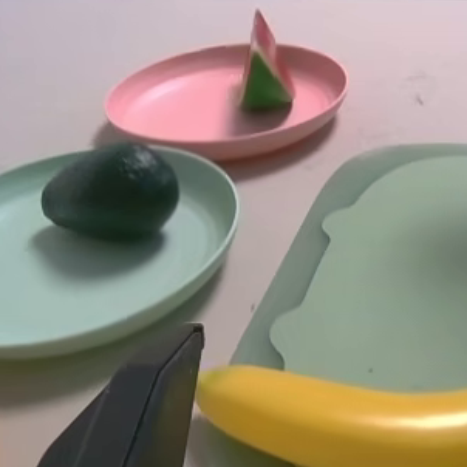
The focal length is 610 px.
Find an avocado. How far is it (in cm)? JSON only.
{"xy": [116, 194], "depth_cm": 33.9}
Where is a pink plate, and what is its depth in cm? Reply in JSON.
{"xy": [178, 101], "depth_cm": 50.5}
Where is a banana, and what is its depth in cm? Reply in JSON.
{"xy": [446, 438], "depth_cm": 21.1}
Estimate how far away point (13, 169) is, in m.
0.40
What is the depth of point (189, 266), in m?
0.35
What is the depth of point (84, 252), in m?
0.36
